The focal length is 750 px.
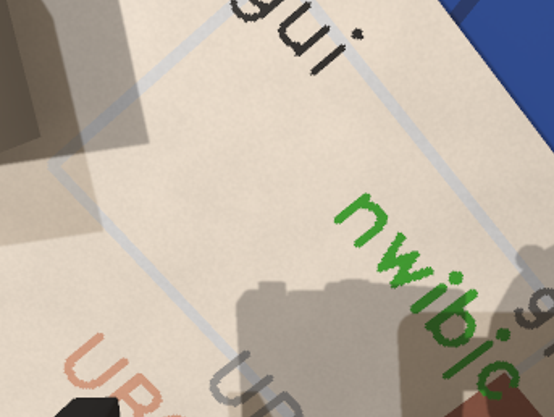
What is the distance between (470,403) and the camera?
0.147 meters

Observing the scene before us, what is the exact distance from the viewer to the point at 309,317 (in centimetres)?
14.5

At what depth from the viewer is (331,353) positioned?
14.6 cm

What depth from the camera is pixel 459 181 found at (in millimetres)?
136

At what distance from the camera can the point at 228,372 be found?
149 mm

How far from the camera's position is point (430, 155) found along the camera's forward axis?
0.135m

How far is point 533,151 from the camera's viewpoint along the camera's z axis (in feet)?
0.439

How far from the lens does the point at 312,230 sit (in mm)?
140

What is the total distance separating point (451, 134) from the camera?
13.4 cm
